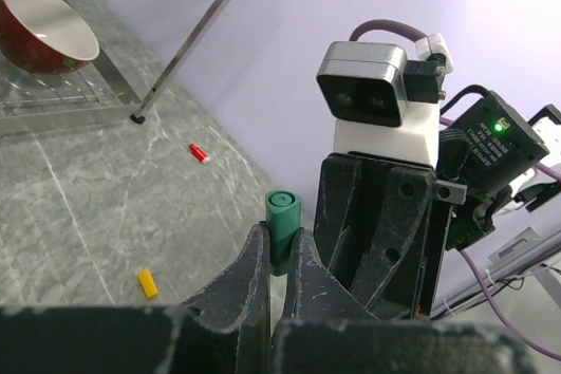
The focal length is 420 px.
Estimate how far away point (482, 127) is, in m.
0.261
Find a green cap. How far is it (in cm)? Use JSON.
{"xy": [281, 213], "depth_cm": 13.6}
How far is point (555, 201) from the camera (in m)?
0.800
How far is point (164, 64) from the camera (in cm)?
83.0
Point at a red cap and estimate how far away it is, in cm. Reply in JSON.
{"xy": [199, 152], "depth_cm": 69.0}
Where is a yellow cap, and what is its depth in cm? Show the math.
Position in the image: (149, 283)
Opposite edges: (142, 269), (153, 298)
Span in the image = sqrt((153 - 142)^2 + (298 - 269)^2) = 31 px
Physical span ≈ 3.4 cm
Depth = focal length * physical span / span in the image = 420 * 3.4 / 31 = 46.1 cm
